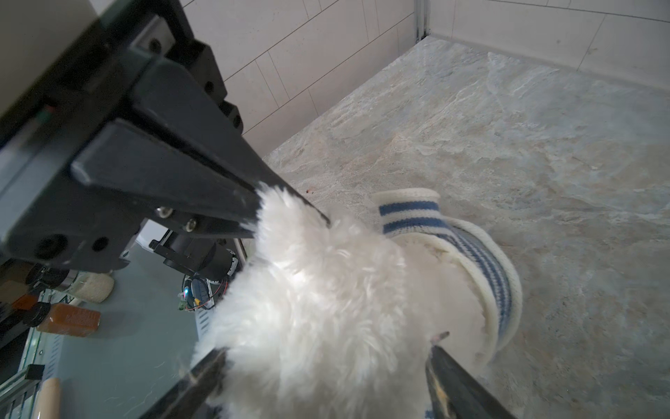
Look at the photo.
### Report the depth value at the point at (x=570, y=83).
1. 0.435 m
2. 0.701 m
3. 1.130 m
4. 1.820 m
1

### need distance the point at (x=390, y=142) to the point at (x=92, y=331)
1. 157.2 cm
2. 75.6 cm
2

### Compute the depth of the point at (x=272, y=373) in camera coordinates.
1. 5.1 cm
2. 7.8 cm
2

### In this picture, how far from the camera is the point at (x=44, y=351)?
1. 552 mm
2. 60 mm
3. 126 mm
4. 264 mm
1

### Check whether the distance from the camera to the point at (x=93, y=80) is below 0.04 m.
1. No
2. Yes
1

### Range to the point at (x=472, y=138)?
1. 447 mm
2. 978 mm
1

